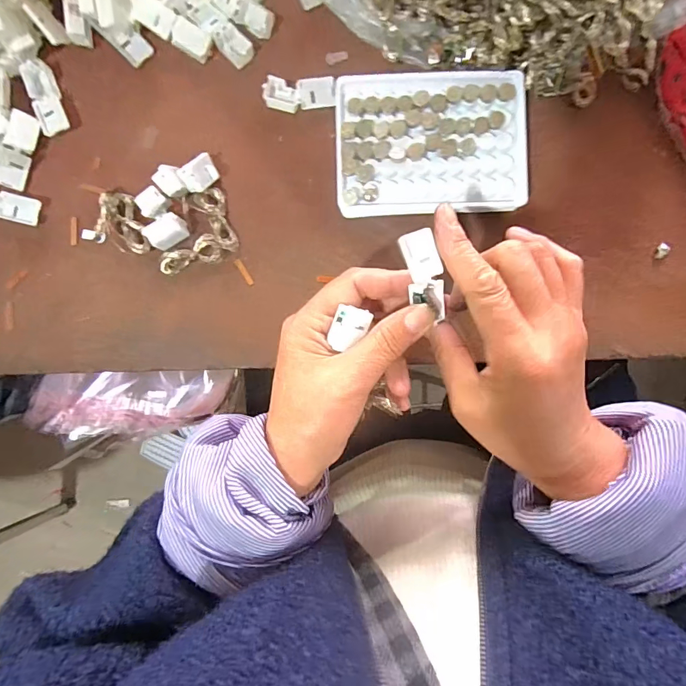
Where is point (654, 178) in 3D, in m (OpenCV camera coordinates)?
(0.237, -0.125, 0.306)

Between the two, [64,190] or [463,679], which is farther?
[64,190]

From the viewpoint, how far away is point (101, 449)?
27.68 inches

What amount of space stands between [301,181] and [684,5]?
307mm

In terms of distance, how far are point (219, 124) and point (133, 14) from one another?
95 mm

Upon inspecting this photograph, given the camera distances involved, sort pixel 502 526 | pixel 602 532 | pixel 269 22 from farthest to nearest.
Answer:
pixel 269 22, pixel 502 526, pixel 602 532

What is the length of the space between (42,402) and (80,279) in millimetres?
496

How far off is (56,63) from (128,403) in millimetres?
555

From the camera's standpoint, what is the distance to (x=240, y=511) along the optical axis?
0.779 ft

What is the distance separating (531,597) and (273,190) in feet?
1.055

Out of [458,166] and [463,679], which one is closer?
[463,679]

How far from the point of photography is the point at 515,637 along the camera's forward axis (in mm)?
211

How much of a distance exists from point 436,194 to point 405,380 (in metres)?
0.137

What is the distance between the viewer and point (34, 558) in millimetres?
1112

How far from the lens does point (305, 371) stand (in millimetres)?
237

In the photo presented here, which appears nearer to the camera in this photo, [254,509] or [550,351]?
[550,351]

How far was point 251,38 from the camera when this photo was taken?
325mm

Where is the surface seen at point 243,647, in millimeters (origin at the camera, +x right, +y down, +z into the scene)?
(-47, 145, 198)

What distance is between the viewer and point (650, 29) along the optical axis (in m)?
0.290

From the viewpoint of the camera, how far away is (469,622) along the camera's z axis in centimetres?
23.0

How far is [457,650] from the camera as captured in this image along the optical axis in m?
0.216

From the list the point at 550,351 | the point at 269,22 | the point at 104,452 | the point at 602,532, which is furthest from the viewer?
the point at 104,452

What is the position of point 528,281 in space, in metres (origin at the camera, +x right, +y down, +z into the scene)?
(0.097, -0.032, 0.212)
